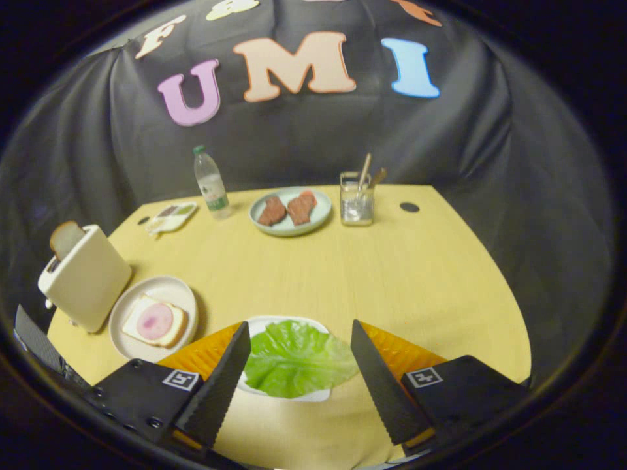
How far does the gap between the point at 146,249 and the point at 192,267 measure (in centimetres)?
23.0

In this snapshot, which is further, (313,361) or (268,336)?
(268,336)

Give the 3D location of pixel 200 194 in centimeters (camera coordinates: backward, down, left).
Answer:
(-83.7, -20.8, 49.2)

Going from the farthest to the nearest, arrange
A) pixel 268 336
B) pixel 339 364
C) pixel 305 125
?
1. pixel 305 125
2. pixel 268 336
3. pixel 339 364

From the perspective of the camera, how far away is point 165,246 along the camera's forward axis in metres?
0.485

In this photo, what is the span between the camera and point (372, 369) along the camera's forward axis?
0.092 m

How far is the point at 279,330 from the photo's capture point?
0.271m

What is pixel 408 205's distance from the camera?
0.585m

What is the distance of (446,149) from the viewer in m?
0.602

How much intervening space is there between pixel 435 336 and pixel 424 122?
2.339ft

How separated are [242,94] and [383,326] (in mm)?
833

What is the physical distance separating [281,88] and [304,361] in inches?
31.72

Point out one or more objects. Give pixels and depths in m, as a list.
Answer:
- wooden table (392, 274): 0.369 m

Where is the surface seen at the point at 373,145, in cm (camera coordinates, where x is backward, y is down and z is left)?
(-65.9, -35.2, -20.9)

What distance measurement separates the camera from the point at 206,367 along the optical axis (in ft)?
0.248

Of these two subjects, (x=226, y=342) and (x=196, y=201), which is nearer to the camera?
(x=226, y=342)

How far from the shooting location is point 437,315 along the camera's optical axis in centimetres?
27.9

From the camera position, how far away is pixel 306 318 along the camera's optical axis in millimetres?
291
